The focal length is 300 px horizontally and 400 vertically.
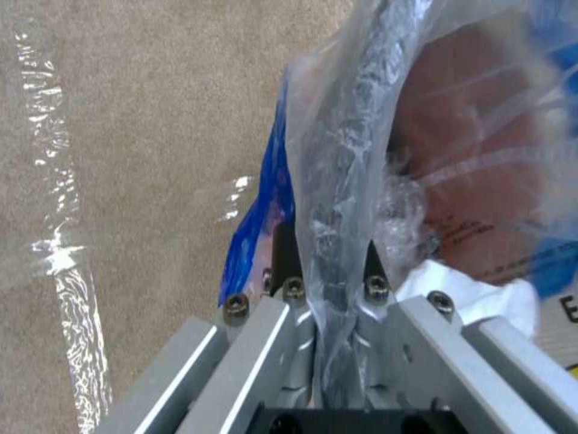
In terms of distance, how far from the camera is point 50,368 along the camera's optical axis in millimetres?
345

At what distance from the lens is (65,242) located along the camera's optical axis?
1.200 feet

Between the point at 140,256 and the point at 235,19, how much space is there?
12.15 inches

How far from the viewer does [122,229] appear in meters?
0.385

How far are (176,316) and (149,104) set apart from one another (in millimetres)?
225

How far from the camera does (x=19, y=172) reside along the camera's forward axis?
0.361m

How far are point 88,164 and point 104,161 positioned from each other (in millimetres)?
18

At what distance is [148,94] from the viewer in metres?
0.414

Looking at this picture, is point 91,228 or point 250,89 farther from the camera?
point 250,89

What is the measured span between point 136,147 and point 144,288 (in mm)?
144

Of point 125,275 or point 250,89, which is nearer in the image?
point 125,275

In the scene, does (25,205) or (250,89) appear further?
(250,89)

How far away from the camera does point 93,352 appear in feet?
1.178

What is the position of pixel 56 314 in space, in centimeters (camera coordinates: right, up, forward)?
(-28.2, -9.0, 35.4)

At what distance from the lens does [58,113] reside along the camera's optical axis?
38.1 centimetres

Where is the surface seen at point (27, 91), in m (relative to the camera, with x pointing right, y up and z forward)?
(-0.335, 0.121, 0.374)

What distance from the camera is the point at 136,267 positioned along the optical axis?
1.261ft
